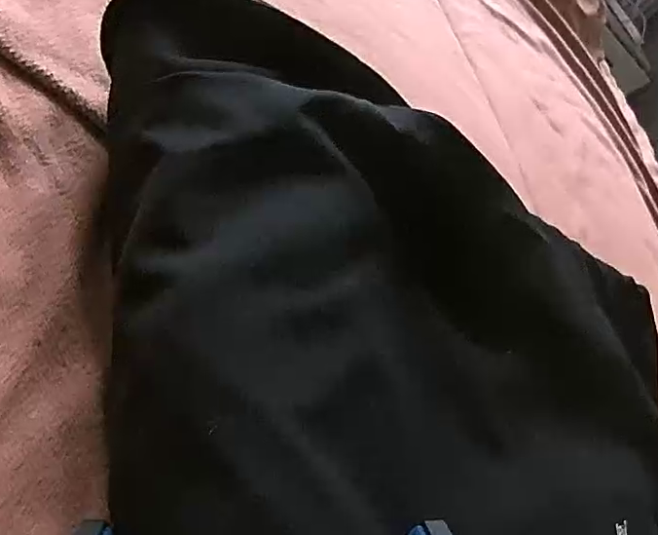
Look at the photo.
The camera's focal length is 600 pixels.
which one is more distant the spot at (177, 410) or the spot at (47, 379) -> The spot at (47, 379)
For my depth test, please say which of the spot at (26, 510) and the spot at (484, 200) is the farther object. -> The spot at (484, 200)
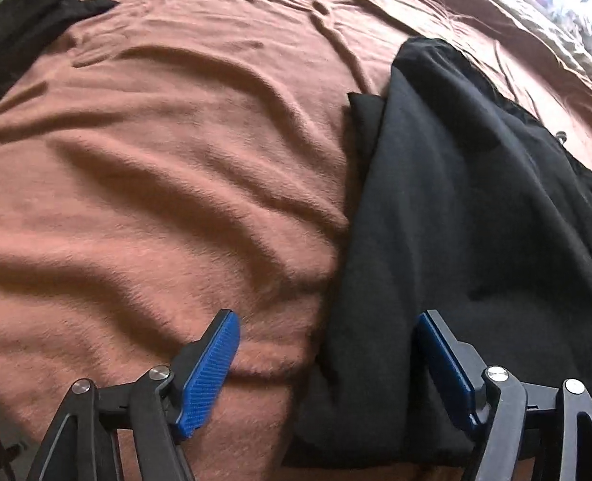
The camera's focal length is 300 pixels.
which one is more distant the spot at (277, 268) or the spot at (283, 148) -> The spot at (283, 148)
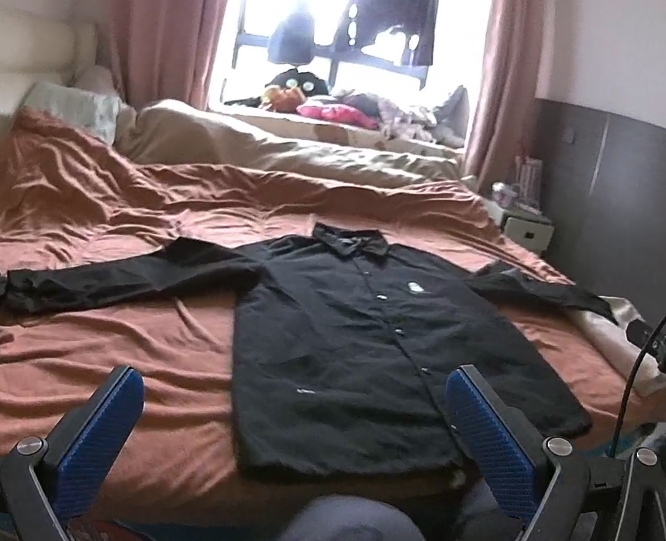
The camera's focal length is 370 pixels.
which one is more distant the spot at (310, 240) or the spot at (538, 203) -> The spot at (538, 203)
